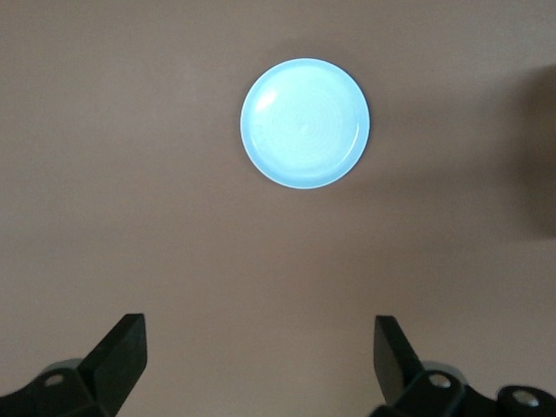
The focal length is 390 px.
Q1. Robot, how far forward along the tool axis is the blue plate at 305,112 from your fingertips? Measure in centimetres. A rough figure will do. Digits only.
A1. 41

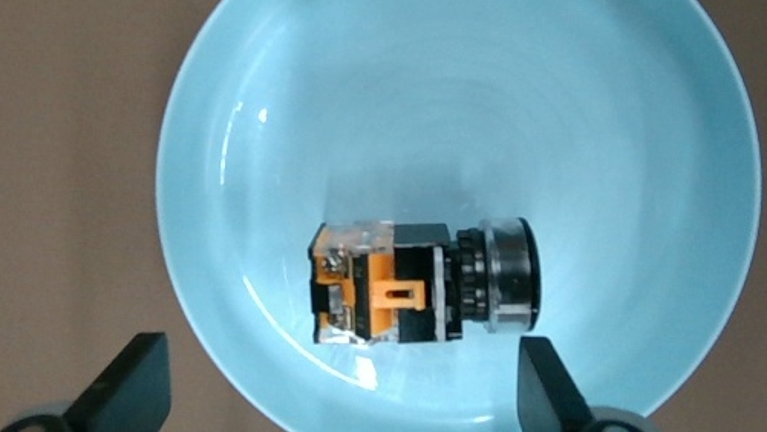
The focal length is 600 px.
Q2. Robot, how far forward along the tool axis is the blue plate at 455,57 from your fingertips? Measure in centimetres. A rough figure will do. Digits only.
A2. 3

